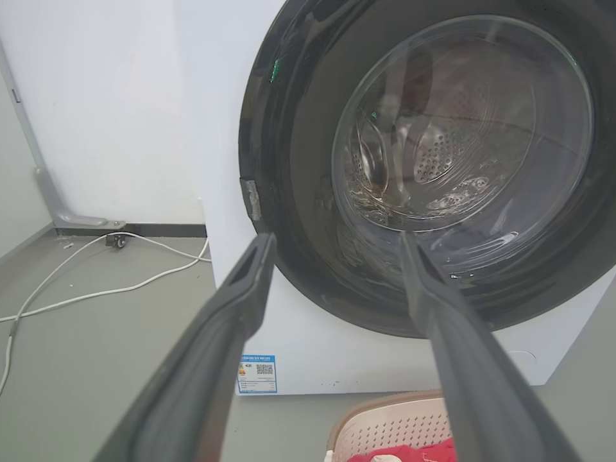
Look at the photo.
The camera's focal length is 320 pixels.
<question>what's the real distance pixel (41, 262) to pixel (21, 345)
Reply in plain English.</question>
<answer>A straight line from pixel (41, 262) to pixel (21, 345) would be 378 millimeters long.</answer>
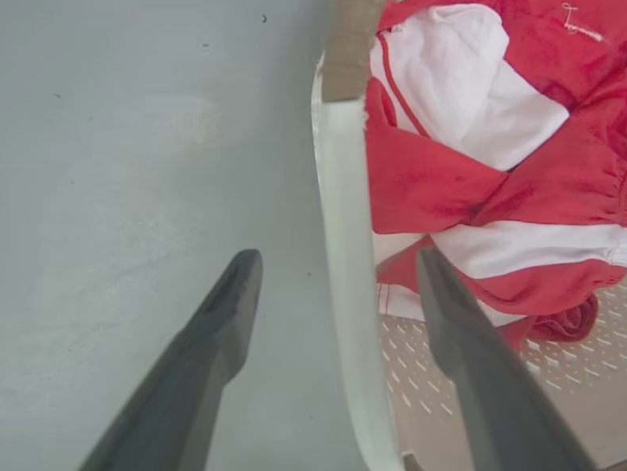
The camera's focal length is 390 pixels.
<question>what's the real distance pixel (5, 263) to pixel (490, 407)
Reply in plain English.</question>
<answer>A straight line from pixel (5, 263) to pixel (490, 407) would be 314 millimeters long.</answer>
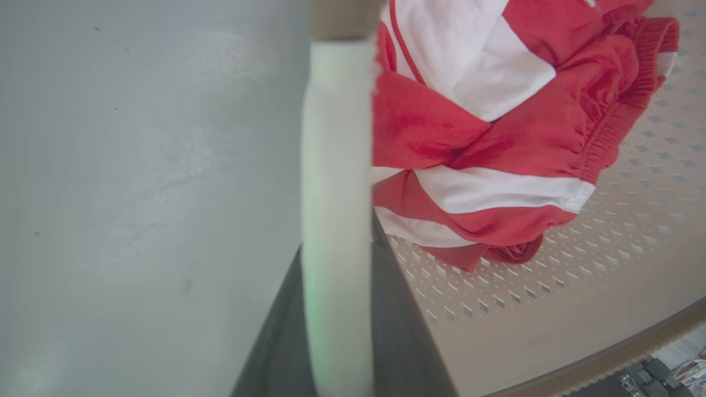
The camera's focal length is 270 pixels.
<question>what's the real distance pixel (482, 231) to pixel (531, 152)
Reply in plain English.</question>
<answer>A straight line from pixel (482, 231) to pixel (531, 152) would be 63 millimeters long.</answer>
